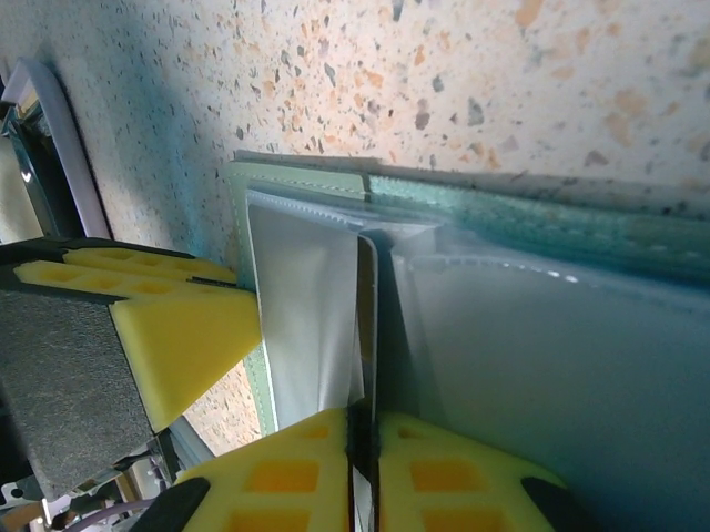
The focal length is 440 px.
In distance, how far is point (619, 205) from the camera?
5.1 centimetres

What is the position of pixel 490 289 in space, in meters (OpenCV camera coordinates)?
(0.020, 0.003, 0.065)

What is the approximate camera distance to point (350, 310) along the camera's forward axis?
9.1 cm

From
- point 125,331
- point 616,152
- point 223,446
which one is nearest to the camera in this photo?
point 616,152

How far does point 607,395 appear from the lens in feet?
0.184

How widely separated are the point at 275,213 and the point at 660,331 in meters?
0.082

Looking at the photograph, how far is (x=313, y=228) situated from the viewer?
96 millimetres

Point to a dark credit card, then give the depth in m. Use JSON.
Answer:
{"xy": [366, 321], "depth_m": 0.084}

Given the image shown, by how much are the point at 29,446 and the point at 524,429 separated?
0.382 feet

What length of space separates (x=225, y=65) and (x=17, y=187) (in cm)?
43.3

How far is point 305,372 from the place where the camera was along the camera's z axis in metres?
0.117

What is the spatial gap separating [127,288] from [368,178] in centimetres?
7.2

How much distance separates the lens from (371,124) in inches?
3.05

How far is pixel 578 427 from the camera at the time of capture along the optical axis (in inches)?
2.39

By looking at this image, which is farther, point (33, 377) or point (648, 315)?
point (33, 377)

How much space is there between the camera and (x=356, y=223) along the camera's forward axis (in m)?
0.083

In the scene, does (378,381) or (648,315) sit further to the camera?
(378,381)

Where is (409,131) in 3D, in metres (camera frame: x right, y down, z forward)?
(0.009, -0.023, 0.071)
